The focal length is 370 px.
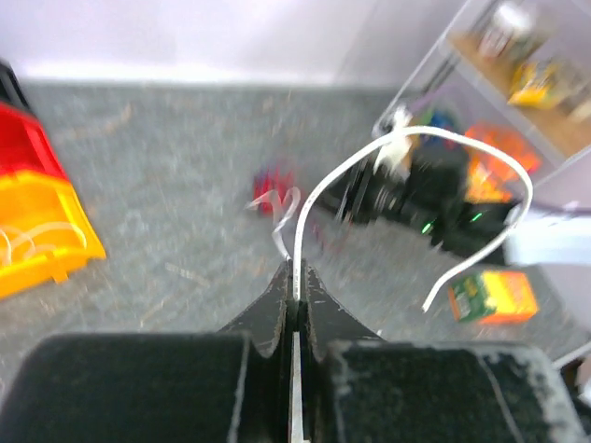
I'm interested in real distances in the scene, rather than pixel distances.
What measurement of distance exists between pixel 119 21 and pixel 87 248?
0.392 meters

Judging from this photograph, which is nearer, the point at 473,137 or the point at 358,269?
the point at 358,269

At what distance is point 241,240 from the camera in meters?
0.582

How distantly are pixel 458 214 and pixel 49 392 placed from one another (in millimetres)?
467

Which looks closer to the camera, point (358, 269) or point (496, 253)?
point (496, 253)

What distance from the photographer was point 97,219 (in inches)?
20.64

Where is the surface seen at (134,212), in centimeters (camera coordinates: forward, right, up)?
(54.8, -23.9, 1.4)

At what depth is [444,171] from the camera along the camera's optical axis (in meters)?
0.417

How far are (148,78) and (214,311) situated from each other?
0.459 meters

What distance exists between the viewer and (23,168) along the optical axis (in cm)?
52.0

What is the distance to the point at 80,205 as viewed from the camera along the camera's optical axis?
1.728 ft

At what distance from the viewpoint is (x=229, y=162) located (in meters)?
0.651

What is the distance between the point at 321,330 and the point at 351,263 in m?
0.559

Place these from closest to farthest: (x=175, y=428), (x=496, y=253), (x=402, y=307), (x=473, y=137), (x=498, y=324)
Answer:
(x=175, y=428)
(x=496, y=253)
(x=402, y=307)
(x=498, y=324)
(x=473, y=137)

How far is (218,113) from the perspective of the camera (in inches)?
27.64

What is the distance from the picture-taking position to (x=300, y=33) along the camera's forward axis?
735mm

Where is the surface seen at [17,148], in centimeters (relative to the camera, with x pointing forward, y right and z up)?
(53.2, -40.2, 10.5)

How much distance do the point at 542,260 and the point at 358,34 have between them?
611mm

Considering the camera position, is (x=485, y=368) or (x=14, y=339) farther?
(x=14, y=339)

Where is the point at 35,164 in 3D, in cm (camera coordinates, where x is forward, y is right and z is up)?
(52.2, -37.0, 8.1)

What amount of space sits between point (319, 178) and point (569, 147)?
0.412m

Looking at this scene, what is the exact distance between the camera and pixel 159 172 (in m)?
0.595

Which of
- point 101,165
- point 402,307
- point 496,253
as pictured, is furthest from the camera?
point 402,307
